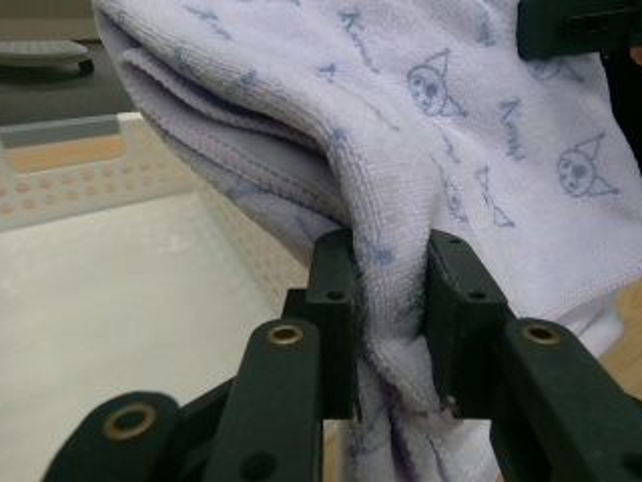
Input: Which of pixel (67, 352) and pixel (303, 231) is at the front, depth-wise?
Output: pixel (303, 231)
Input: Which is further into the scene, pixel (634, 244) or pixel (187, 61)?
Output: pixel (634, 244)
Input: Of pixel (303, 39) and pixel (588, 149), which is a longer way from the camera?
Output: pixel (588, 149)
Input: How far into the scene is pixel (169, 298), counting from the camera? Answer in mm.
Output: 333
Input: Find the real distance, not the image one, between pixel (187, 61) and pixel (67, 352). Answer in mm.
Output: 262
